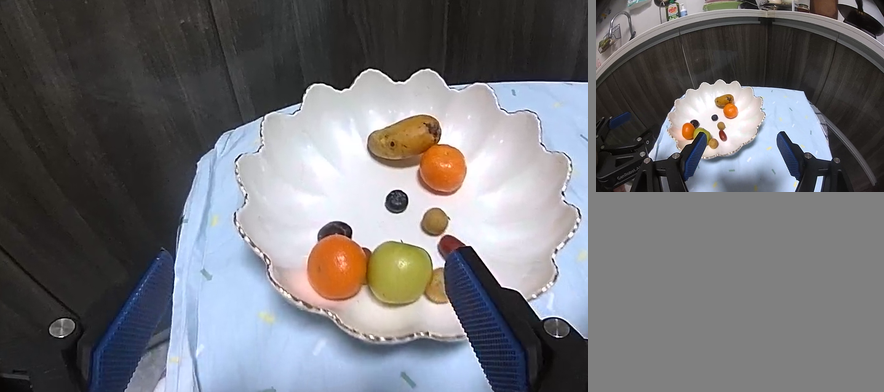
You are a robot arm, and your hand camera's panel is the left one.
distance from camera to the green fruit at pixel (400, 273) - 24.5 centimeters
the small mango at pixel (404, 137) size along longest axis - 7.3 centimeters
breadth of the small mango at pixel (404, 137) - 3.6 centimeters
